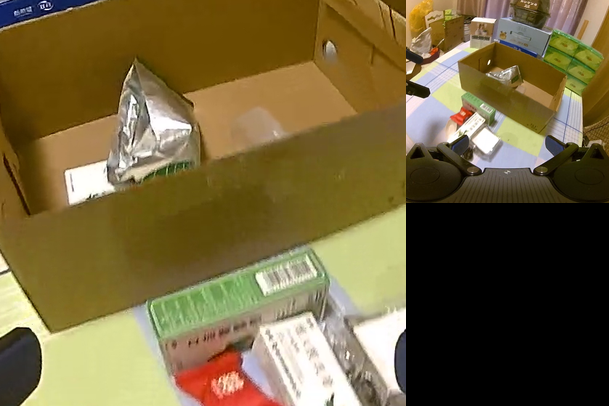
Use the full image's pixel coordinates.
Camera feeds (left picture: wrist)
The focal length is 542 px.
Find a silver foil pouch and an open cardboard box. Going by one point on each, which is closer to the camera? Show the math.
Silver foil pouch: pixel (152, 134), depth: about 42.5 cm
Open cardboard box: pixel (224, 203), depth: about 34.1 cm
Comparison: 34.1 < 42.5
Closer to the camera: open cardboard box
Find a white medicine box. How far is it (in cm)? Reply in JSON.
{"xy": [319, 399], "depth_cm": 31.0}
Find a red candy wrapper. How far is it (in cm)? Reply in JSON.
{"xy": [232, 392], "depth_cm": 32.0}
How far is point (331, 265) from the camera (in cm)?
41.1
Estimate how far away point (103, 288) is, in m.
0.358
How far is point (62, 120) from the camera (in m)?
0.502
